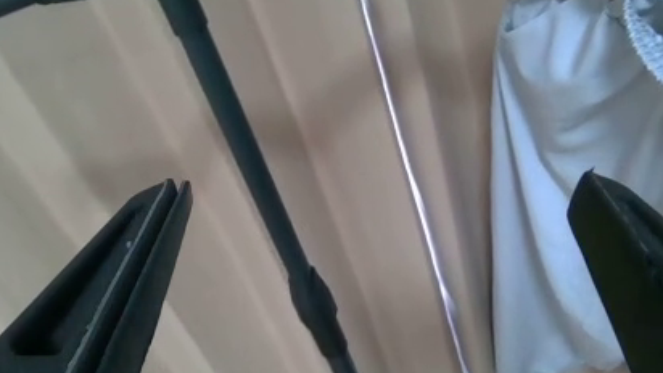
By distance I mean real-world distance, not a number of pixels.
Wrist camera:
From the point at (541, 365) to the point at (71, 20) it is 83 cm.
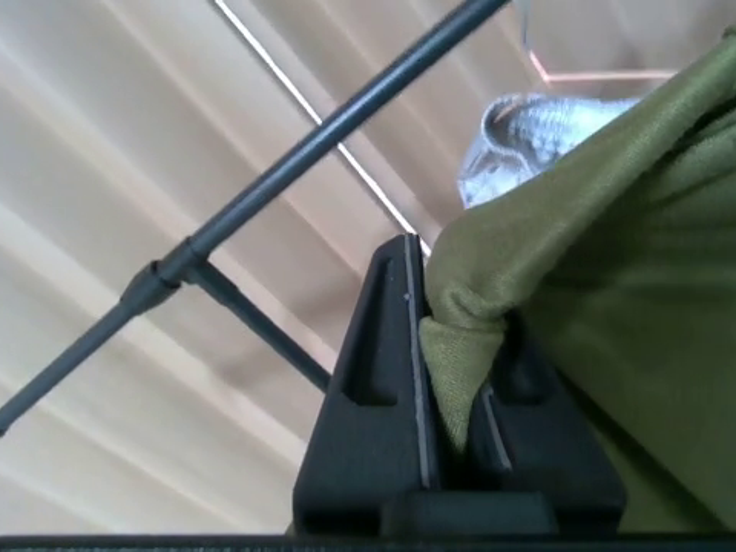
From the point at (442, 149) to the point at (31, 55) it is 51 cm.
